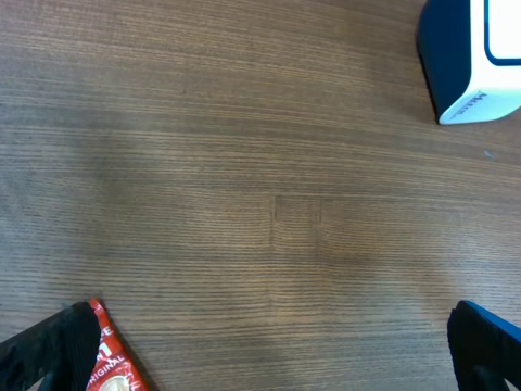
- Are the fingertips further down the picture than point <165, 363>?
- no
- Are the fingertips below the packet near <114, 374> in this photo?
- no
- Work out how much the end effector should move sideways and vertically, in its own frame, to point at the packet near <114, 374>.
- 9.5cm to the left, 11.3cm down
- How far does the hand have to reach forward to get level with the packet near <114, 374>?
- around 6.8cm
